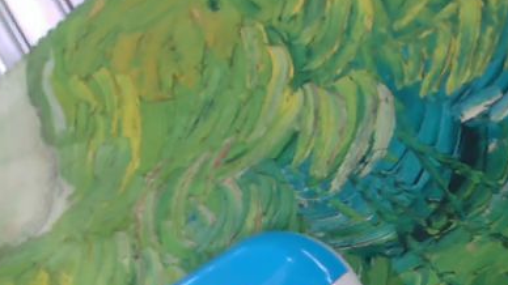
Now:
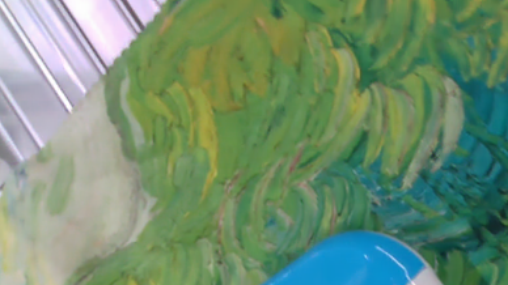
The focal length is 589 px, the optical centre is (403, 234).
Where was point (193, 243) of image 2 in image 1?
[109, 236]
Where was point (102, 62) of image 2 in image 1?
[26, 40]
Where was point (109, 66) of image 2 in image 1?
[33, 45]
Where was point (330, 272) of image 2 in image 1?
[251, 272]
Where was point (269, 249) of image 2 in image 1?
[188, 245]
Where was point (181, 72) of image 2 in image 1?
[109, 58]
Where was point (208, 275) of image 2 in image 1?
[123, 270]
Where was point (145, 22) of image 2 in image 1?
[76, 4]
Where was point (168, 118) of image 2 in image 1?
[92, 104]
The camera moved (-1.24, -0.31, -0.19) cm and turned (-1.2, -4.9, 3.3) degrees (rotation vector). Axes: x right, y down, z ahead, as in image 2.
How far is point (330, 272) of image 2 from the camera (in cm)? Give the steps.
Same point in image 1: (251, 272)
Lens distortion: small
Without the rotation = (251, 272) rotated by (1.2, 4.9, -3.3) degrees = (306, 266)
Parallax in x = 306 − 330 = -24 px
Pixels from centre = 306 − 403 = -97 px
Depth = (focal length × move right − pixels from centre × move ahead) ÷ parallax = (589 × (-1.24) − (-97) × (-0.19)) ÷ (-24) = (-730.36 − 18.43) ÷ (-24) = -748.79 ÷ (-24) = 31.2 cm
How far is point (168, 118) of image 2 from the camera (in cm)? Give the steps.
Same point in image 1: (92, 104)
Lens distortion: small
Without the rotation = (92, 104) rotated by (1.2, 4.9, -3.3) degrees = (146, 113)
Parallax in x = 146 − 168 = -22 px
Pixels from centre = 146 − 403 = -257 px
Depth = (focal length × move right − pixels from centre × move ahead) ÷ parallax = (589 × (-1.24) − (-257) × (-0.19)) ÷ (-22) = (-730.36 − 48.83) ÷ (-22) = -779.19 ÷ (-22) = 35.4 cm
